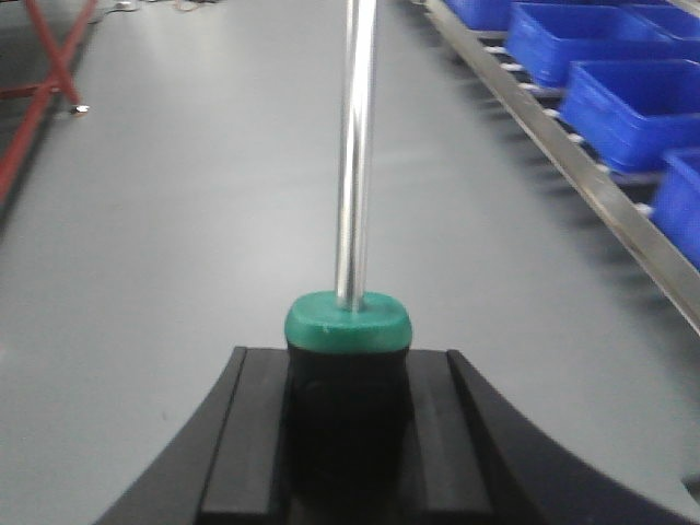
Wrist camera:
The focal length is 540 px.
**Compute the depth of the surface at 684,20 in camera coordinates. Use m. A rough figure will do. Reply in plain English.**
The distance between the lens and the surface at 684,20 is 1.9 m.

**Tell me the distance from the viewpoint to the surface at 657,255. Use m. A rough figure will do. Reply in plain English.**
The camera sees the surface at 657,255 at a depth of 1.2 m.

**Along the viewing direction, how far away is the surface at 199,350? Use m. A rough figure will do. Reply in plain English.**
Measured from the camera, the surface at 199,350 is 1.5 m away.

**camera to the surface at 272,63 distance pls
Use m. A rough figure will do. Reply in plain English.**
The range from the camera to the surface at 272,63 is 2.7 m.

**For this image, is the surface at 249,492 less than 0.039 m away from the camera? Reply YES or NO.**
NO

**please estimate depth for the surface at 463,271
Use m. A rough figure will do. Reply in plain English.**
The camera is separated from the surface at 463,271 by 1.7 m.

